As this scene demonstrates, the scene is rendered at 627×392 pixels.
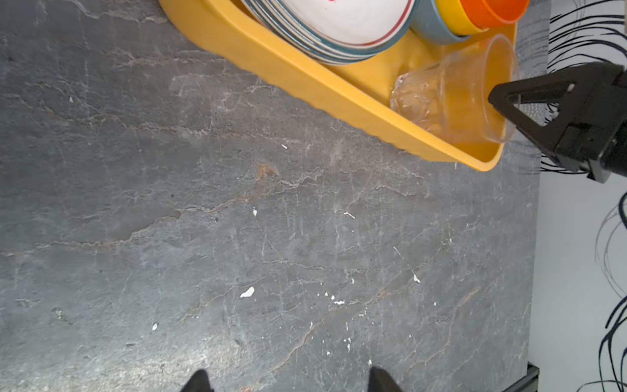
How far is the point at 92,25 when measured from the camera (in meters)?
0.17

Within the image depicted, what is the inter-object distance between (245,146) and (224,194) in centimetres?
3.5

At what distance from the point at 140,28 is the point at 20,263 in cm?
13.0

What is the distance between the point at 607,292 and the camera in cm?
62.5

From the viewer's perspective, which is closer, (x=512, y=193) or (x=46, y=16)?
(x=46, y=16)

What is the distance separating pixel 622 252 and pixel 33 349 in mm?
820

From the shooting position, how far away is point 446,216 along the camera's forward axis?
1.393 ft

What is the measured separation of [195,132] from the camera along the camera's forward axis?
0.670 feet

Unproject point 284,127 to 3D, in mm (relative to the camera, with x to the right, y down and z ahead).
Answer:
(-24, -49, 251)

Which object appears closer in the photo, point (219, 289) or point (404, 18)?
point (219, 289)

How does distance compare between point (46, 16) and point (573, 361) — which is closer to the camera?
point (46, 16)

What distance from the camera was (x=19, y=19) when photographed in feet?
0.48

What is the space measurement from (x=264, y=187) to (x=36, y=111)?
13.6cm

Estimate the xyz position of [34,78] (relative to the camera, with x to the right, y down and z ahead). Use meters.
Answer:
(-0.135, -0.053, 0.149)

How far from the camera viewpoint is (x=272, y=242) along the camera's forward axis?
0.25 metres

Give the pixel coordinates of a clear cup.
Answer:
(451, 99)

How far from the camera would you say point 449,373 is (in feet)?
1.45

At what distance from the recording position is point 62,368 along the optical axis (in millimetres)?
160
